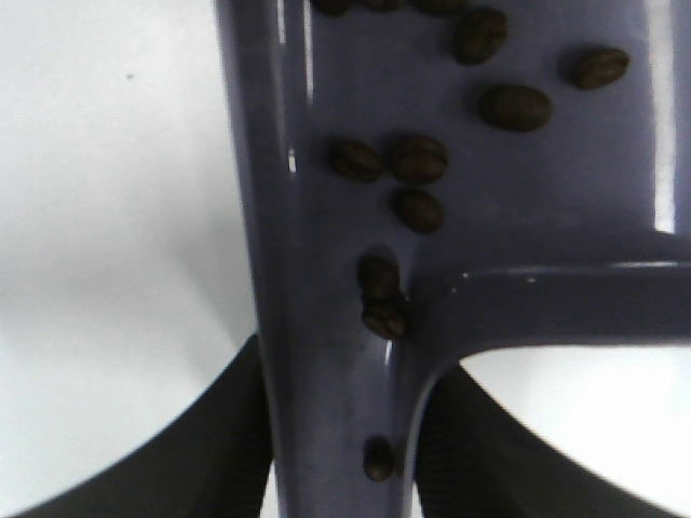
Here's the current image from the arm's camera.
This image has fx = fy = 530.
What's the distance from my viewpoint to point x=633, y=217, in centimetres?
About 10.5cm

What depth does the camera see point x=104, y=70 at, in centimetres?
About 9.1cm

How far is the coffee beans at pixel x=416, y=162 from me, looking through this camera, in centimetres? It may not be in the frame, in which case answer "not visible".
About 9.5cm

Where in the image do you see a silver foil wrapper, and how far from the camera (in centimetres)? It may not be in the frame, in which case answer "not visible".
not visible

